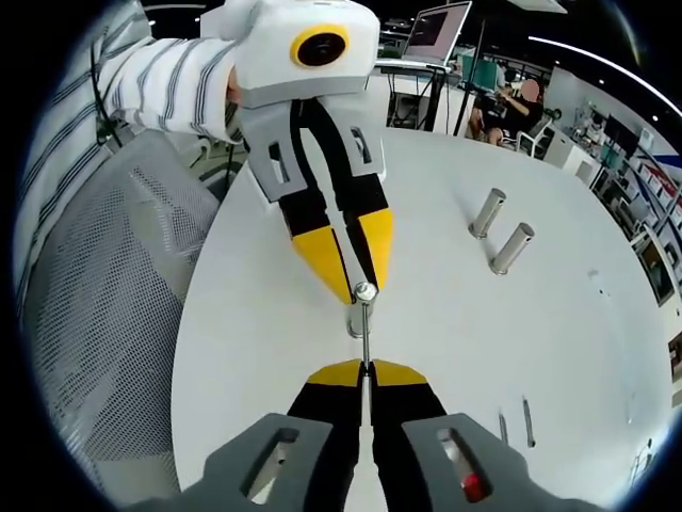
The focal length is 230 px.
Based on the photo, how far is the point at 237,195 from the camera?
0.281 meters

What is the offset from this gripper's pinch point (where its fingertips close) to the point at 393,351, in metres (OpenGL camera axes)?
(0.026, -0.010, -0.041)

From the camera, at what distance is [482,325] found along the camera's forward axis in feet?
0.590

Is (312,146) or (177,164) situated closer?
(177,164)

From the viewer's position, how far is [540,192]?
363mm

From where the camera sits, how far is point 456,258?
0.748ft

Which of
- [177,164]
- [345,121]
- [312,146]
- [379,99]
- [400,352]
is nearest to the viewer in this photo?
[345,121]

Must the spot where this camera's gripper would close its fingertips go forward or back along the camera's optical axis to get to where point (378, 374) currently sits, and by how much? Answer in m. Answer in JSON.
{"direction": "back", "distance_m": 0.031}

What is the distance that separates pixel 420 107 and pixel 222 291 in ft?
7.910

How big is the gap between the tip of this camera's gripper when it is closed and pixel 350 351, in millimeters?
41

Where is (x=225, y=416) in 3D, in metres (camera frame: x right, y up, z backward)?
(-0.100, -0.120, -0.121)

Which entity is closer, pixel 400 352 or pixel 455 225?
pixel 400 352

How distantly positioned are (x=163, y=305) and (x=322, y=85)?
10.11 inches

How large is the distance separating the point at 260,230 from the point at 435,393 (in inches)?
9.34

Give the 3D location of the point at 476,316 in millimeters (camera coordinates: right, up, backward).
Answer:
(114, -52, -186)

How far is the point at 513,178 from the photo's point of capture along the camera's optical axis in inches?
14.79

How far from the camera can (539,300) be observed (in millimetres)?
197

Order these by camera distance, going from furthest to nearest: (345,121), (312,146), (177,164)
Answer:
1. (312,146)
2. (177,164)
3. (345,121)

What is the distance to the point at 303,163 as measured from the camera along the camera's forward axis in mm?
113

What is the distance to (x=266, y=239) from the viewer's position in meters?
0.232

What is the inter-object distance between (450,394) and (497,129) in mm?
2278

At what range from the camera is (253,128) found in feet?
0.329

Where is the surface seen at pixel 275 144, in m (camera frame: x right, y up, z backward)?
(-0.044, 0.063, -0.106)

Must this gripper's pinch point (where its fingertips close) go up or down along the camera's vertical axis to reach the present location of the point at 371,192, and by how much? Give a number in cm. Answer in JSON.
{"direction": "up", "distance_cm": 10.0}

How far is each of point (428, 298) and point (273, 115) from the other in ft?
0.618

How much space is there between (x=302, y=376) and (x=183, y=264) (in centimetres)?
19.9

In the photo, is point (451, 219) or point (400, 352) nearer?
point (400, 352)
